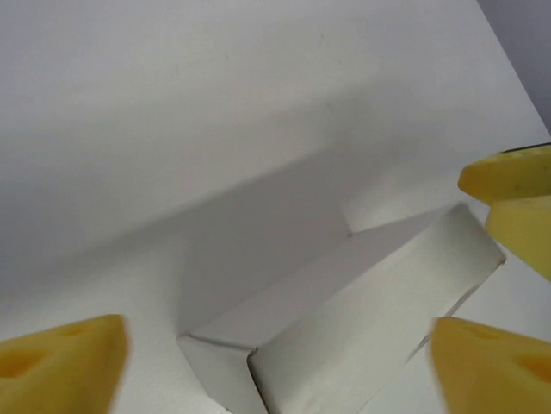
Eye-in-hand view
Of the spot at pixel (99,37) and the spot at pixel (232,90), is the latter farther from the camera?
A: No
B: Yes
B
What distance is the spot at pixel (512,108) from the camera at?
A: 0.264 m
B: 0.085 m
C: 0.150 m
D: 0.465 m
D
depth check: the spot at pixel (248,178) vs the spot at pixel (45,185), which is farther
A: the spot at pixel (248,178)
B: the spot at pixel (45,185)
A
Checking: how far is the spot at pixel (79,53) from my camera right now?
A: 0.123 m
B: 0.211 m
B
